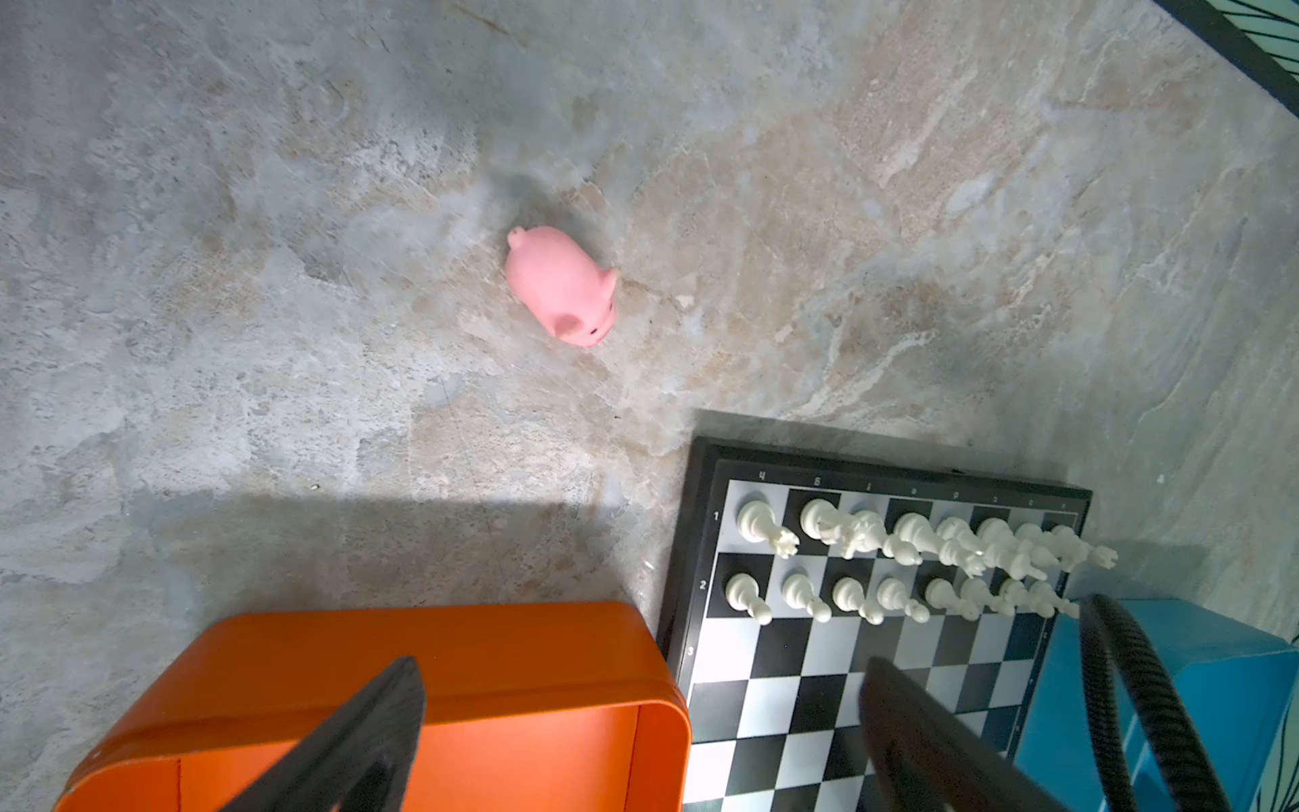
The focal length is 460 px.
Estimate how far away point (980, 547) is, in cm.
23.3
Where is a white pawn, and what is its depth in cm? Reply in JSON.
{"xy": [741, 587], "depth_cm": 21.4}
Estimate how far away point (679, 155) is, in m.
0.194
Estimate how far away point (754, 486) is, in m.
0.214
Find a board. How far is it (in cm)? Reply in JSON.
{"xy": [768, 683], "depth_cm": 23.7}
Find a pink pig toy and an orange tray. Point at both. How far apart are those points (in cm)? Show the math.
Pink pig toy: at (557, 280), depth: about 16.3 cm
Orange tray: at (588, 681), depth: about 16.8 cm
Gap across the image: about 13.6 cm
Depth gap = 16.8 - 16.3 = 0.5 cm
Total distance = sqrt(gap across the image^2 + depth gap^2) = sqrt(13.6^2 + 0.5^2) = 13.6 cm
